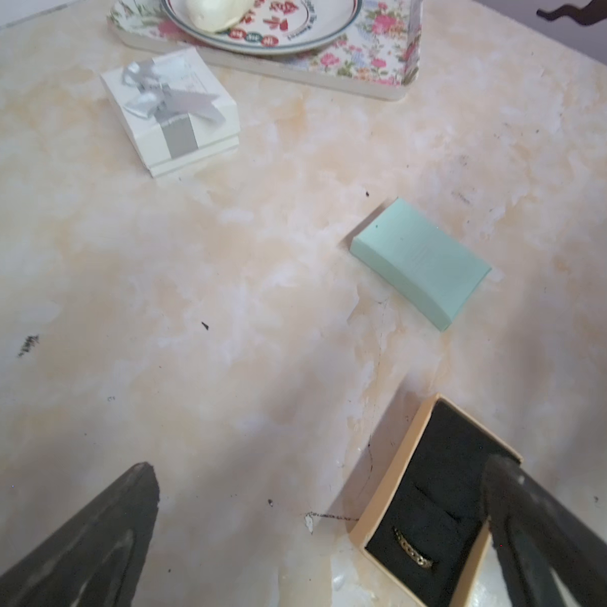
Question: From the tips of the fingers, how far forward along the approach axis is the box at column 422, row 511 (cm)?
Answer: 3.4 centimeters

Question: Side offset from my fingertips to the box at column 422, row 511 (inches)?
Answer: 1.9 inches right

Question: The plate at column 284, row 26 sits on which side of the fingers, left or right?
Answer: Left

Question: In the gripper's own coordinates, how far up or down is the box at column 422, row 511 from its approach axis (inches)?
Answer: 2.7 inches down

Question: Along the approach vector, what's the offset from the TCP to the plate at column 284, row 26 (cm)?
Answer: 36.0 centimeters

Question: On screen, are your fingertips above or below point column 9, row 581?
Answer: Above

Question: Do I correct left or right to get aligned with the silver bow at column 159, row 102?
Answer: Left

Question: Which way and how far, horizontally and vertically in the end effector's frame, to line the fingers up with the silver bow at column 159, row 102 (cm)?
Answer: 10.9 centimeters left / 9.0 centimeters up

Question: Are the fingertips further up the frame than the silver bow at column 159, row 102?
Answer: No

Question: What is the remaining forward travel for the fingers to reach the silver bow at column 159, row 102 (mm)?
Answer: 201 millimeters

